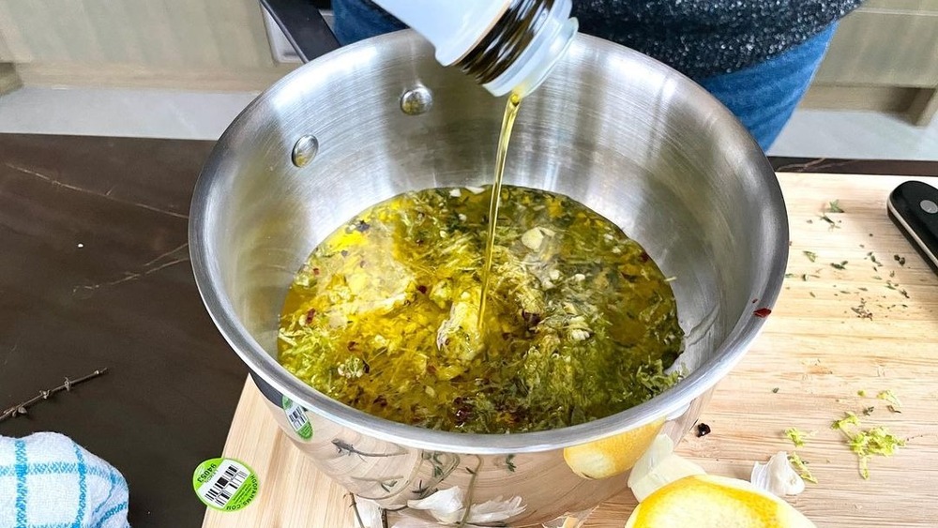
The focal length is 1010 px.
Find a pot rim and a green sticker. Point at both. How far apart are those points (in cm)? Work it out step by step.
Pot rim: pixel (446, 438), depth: about 31.4 cm
Green sticker: pixel (224, 484), depth: about 42.5 cm
Gap across the image: about 10.3 cm
Depth gap = 42.5 - 31.4 = 11.1 cm
Straight-line distance = sqrt(gap across the image^2 + depth gap^2) = sqrt(10.3^2 + 11.1^2) = 15.1 cm
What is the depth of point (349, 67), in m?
0.436
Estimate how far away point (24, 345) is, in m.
0.505
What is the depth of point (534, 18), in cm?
32.9
